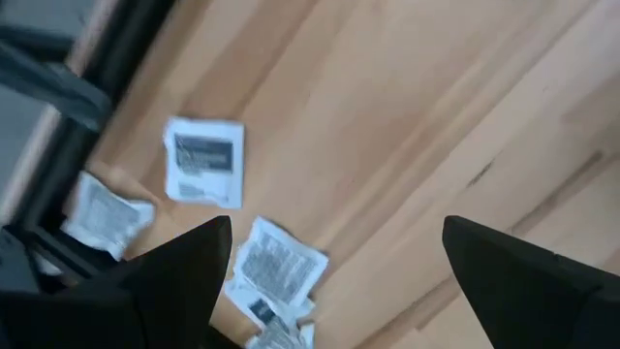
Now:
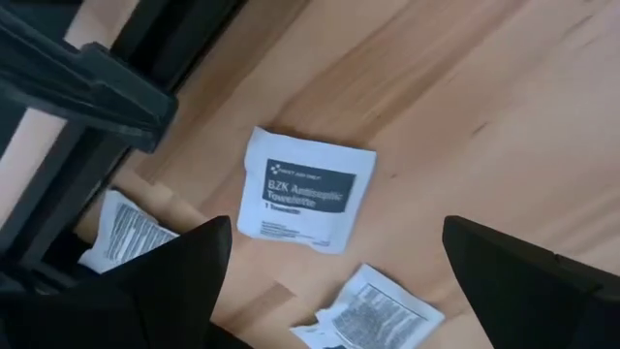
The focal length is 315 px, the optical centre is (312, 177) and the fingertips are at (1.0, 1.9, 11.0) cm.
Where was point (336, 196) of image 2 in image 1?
[222, 159]
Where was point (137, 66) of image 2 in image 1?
[91, 82]
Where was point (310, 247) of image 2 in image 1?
[217, 205]
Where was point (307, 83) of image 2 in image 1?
[196, 83]
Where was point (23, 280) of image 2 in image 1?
[24, 241]
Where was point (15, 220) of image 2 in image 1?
[22, 202]
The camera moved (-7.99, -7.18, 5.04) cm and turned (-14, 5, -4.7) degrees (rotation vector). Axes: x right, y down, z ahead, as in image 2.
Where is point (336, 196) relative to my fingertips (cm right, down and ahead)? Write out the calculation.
Same point in image 1: (222, 159)
Lens distortion: small
Corrected for the turn = (222, 159) rotated by (14, -5, 4.7) degrees = (191, 68)
Disparity in x = 191 − 336 = -145 px
Pixels from centre = 191 − 312 = -121 px
Depth = (focal length × move right − pixels from centre × move ahead) / disparity = (315 × (-7.99) − (-121) × 5.04) / (-145) = (-2516.85 − (-609.84)) / (-145) = -1907.01 / (-145) = 13.2 cm
Right of the camera = (x − centre x) × depth / focal length = (336 − 312) × 13.2 / 315 = 1.0 cm
Down from the camera = (y − centre y) × depth / focal length = (196 − 177) × 13.2 / 315 = 0.8 cm
Offset = (right, down, depth) − fingertips = (1.0, 0.8, 13.2) − (1.0, 1.9, 11.0) = (0.0, -1.1, 2.2) cm
If I closed now, would that point be between the fingertips? no
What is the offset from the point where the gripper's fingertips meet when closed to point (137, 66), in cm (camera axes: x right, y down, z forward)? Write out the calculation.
Same point in image 1: (91, 82)
Lens distortion: small
Corrected for the turn = (91, 82) rotated by (14, -5, 4.7) degrees = (28, -46)
Disparity in y = -46 − 66 = -112 px
Pixels from centre = -46 − 177 = -223 px
Depth = (focal length × move down − pixels from centre × move ahead) / disparity = (315 × (-7.18) − (-223) × 5.04) / (-112) = (-2261.7 − (-1123.92)) / (-112) = -1137.78 / (-112) = 10.2 cm
Right of the camera = (x − centre x) × depth / focal length = (137 − 312) × 10.2 / 315 = -5.7 cm
Down from the camera = (y − centre y) × depth / focal length = (66 − 177) × 10.2 / 315 = -3.6 cm
Offset = (right, down, depth) − fingertips = (-5.7, -3.6, 10.2) − (1.0, 1.9, 11.0) = (-6.7, -5.5, -0.8) cm
If I closed now, would that point be between the fingertips? no
